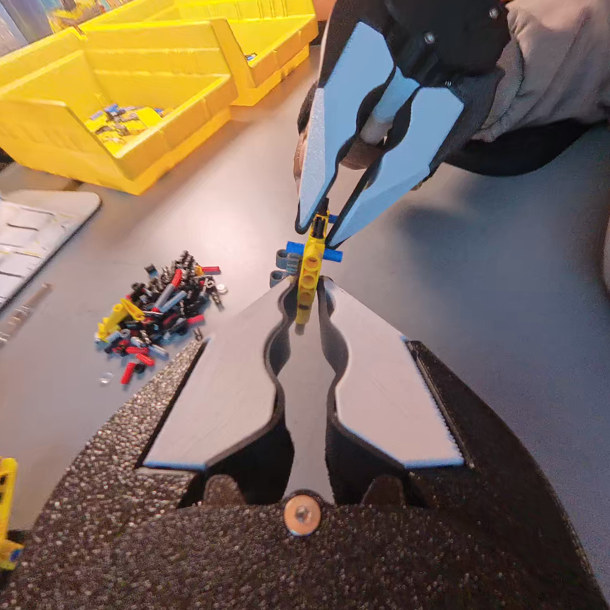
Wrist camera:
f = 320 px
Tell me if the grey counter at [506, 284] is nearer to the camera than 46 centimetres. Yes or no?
yes
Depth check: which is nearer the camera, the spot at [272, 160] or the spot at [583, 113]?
the spot at [583, 113]
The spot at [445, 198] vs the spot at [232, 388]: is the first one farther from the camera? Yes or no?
yes
